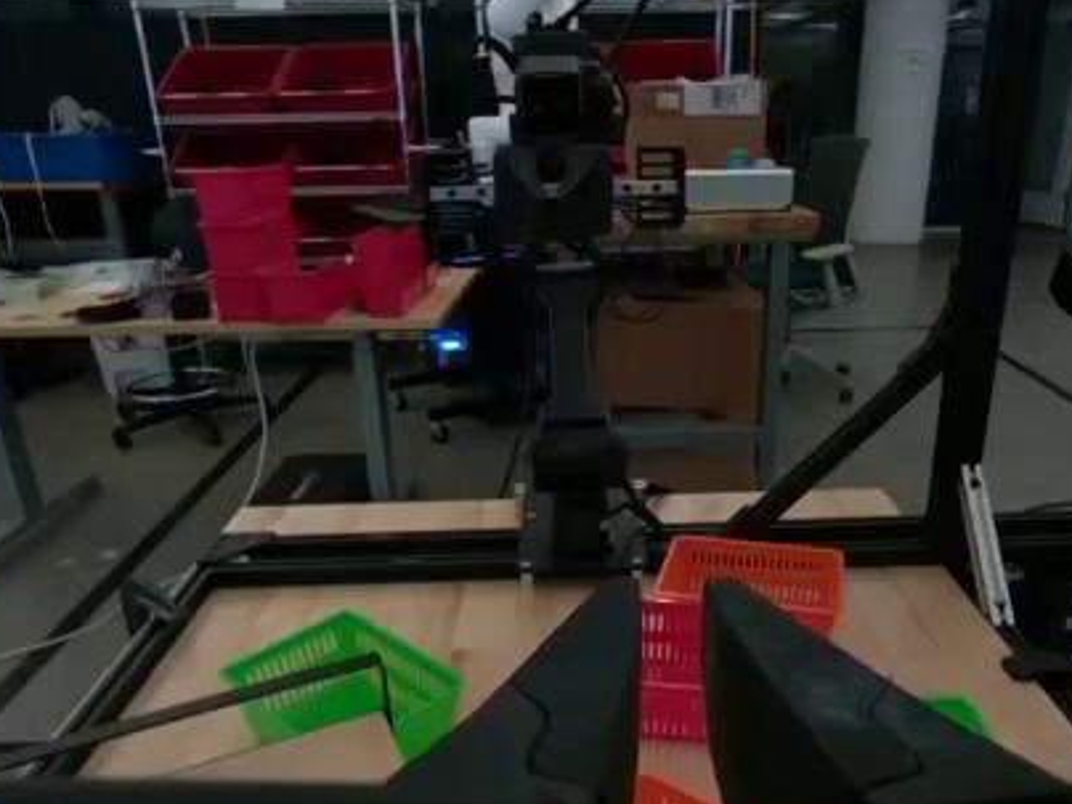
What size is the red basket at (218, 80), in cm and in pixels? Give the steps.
True span: about 48.0 cm
Opposite edges: (160, 82), (274, 78)
Apparent span = sqrt((274 - 160)^2 + (82 - 78)^2) = 114 px
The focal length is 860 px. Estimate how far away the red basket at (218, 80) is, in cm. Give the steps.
Distance = focal length * true span / apparent span = 860 * 48.0 / 114 = 362.1 cm
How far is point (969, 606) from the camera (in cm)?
80.2
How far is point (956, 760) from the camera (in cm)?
6.2
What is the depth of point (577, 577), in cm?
85.3
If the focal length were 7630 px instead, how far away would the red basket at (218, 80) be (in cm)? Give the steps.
Distance = focal length * true span / apparent span = 7630 * 48.0 / 114 = 3212.6 cm
